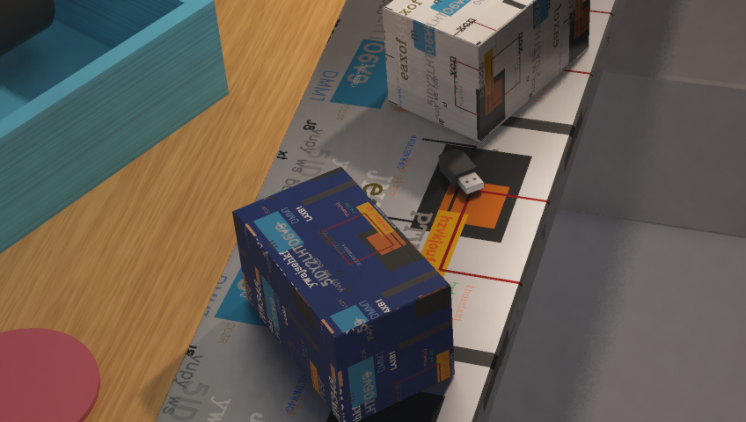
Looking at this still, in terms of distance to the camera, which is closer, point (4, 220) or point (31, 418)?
point (31, 418)

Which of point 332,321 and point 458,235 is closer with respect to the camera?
point 332,321

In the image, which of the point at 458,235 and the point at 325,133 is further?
the point at 325,133

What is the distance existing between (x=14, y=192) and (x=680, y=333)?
1.21 metres

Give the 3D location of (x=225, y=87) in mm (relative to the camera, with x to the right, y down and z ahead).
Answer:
(-98, -83, 1018)

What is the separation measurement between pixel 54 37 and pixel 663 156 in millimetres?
1118

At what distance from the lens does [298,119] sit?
1.00 m

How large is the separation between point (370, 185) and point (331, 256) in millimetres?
153

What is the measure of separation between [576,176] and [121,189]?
47.70 inches

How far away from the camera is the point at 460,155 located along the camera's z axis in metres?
0.94

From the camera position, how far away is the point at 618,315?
197.4 centimetres

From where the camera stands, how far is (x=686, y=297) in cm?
199.0

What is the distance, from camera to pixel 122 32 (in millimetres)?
1046

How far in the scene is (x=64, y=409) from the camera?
2.667 feet

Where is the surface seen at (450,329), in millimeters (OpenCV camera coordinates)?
(41, 62, 795)

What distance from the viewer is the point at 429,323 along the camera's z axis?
2.571ft

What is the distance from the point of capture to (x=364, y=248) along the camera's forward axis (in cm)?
80.0

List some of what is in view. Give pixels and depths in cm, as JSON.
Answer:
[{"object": "USB stick", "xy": [460, 170], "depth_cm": 93.3}]
